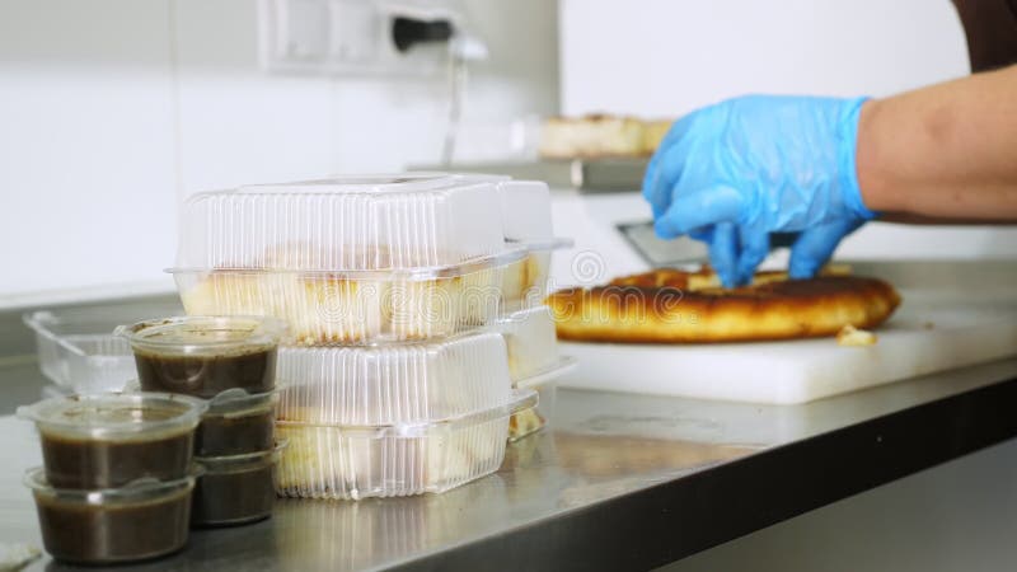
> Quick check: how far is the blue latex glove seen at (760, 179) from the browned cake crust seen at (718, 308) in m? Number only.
0.15
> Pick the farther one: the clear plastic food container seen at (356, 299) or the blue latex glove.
blue latex glove
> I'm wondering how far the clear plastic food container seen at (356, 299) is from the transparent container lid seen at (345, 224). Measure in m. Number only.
0.04
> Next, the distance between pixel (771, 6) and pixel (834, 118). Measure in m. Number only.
0.51
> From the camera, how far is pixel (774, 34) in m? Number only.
1.91
